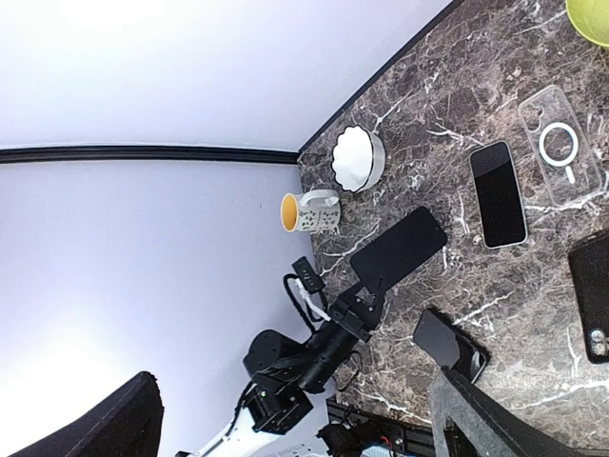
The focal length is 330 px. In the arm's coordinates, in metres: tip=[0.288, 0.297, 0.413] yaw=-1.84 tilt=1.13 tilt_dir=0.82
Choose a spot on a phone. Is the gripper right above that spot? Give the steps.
Phone: at (500, 202)
Where the gripper would land: (590, 268)
Error right in the picture ≈ -0.135 m
Error up in the picture ≈ 0.085 m
Picture right, in the arm's axes = (cos(yaw), sin(yaw)) = (cos(-1.84), sin(-1.84)) = (-0.266, -0.964)
Picture up, in the arm's axes = (-sin(yaw), cos(yaw)) = (0.964, -0.266)
Move = error right × picture right + error up × picture up = -0.135 × (-0.266, -0.964) + 0.085 × (0.964, -0.266) = (0.118, 0.108) m
Target = tip + move = (0.288, 0.297) + (0.118, 0.108) = (0.406, 0.405) m
Length of the move = √(0.118² + 0.108²) = 0.160 m
Lined up (within 0.02 m)? 0.160 ≥ 0.02, so no
